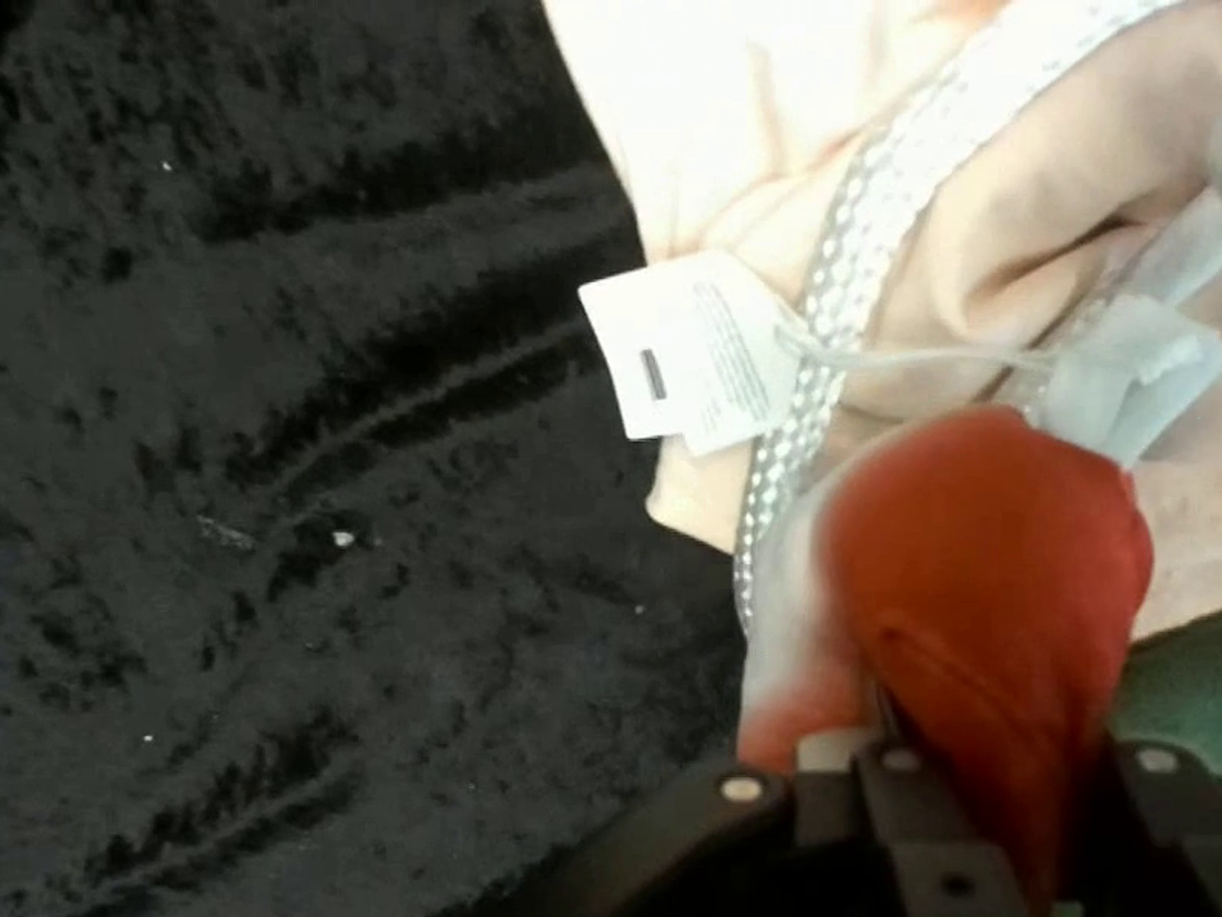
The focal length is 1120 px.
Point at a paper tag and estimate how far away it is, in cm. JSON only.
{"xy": [693, 361], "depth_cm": 21.8}
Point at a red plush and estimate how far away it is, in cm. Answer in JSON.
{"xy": [994, 569], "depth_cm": 13.6}
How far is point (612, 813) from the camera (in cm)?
30.1
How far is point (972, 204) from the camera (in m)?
0.183
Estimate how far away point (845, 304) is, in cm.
19.4
